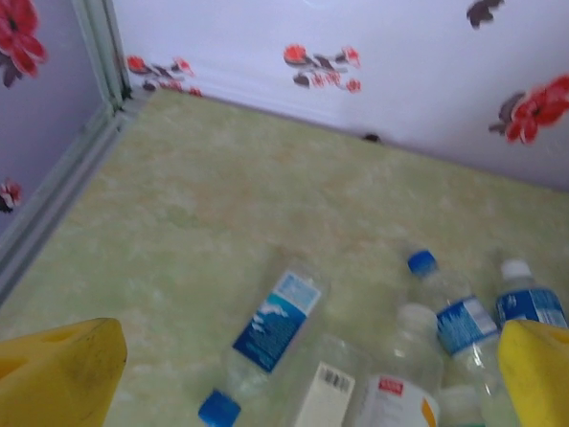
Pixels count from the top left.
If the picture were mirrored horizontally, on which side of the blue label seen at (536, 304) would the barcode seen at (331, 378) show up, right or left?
Right
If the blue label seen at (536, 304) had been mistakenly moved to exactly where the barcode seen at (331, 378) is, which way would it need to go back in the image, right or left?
Right
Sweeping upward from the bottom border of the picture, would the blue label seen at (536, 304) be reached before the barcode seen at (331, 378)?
No
